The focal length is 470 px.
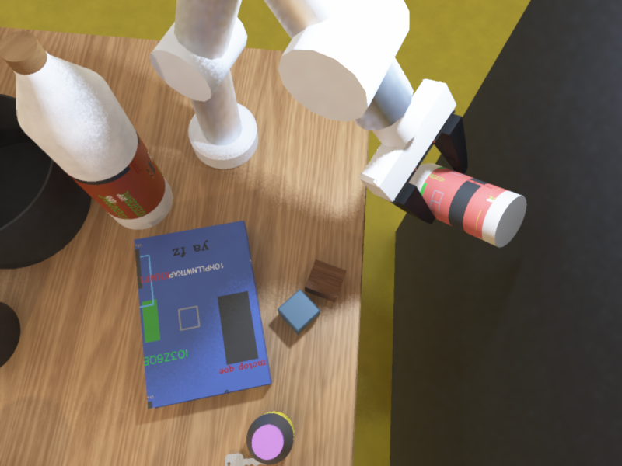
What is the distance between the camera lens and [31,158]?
2.234ft

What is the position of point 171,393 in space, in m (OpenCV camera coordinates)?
(-0.165, 0.189, 0.556)

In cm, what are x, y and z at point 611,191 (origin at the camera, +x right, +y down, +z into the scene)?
(27.3, -3.8, 42.9)

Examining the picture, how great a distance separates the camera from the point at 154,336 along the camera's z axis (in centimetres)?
57.7

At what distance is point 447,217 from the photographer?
526 mm

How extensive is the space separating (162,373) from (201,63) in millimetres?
358

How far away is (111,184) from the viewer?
521 millimetres

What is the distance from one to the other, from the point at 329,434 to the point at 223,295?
0.214 metres

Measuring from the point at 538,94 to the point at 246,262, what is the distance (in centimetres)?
42.6

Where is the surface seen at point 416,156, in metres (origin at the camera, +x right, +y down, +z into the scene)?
(0.103, -0.075, 0.459)

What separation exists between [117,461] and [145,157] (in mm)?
361

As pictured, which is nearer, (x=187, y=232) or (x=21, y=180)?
(x=187, y=232)

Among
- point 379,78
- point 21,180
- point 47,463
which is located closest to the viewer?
point 379,78

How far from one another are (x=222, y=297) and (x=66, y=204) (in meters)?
0.232

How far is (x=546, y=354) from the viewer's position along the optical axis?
51.8 cm

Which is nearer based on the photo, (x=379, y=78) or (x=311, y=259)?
(x=379, y=78)

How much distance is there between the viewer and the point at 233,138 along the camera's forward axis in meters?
0.654

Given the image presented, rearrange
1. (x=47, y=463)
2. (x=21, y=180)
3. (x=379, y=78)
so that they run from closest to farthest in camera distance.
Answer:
(x=379, y=78)
(x=47, y=463)
(x=21, y=180)

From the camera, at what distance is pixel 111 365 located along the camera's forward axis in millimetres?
593

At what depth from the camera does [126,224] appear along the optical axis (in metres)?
0.638

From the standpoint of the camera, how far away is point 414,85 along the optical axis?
5.669 feet

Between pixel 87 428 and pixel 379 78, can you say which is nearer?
pixel 379 78

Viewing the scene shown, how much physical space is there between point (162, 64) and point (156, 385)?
0.365 m
